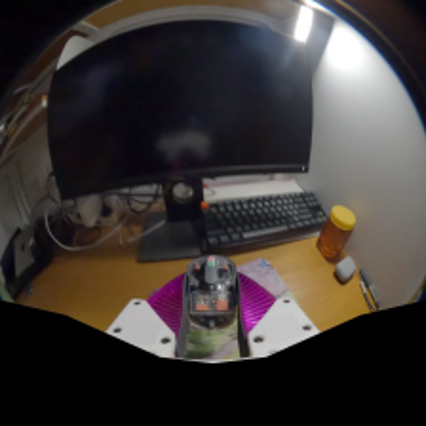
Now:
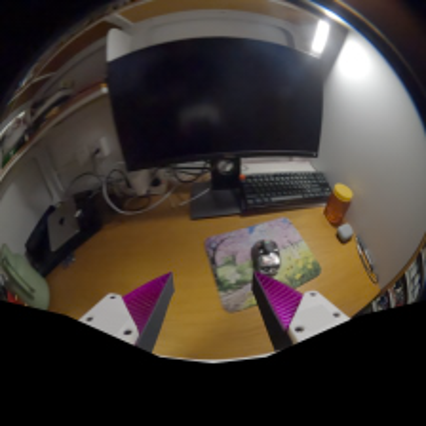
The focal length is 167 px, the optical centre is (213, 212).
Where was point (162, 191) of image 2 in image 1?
[113, 222]
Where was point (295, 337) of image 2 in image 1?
on the gripper
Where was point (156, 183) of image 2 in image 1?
[107, 212]
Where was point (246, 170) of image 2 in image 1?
[212, 195]
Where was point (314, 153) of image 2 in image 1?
[304, 166]
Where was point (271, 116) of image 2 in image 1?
[236, 114]
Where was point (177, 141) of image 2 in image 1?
[106, 160]
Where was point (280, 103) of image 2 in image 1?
[251, 95]
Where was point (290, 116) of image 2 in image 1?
[266, 114]
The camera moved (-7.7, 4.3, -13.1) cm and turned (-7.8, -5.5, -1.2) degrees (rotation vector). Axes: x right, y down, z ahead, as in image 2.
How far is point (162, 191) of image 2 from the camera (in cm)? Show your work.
Same point in image 1: (113, 222)
Lens distortion: too large to triangulate
Depth by eye ≈ 62.1 cm
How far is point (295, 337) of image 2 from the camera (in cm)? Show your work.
Same point in image 1: it moves with the camera, so can't triangulate
Depth by eye ≈ 5.4 cm
